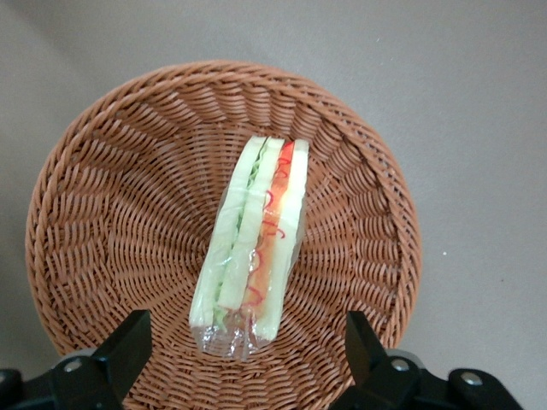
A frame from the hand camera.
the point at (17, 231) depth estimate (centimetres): 29.7
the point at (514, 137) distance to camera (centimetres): 28.4
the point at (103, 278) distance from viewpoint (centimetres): 29.1
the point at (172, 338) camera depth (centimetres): 29.9
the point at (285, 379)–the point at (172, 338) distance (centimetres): 10.8
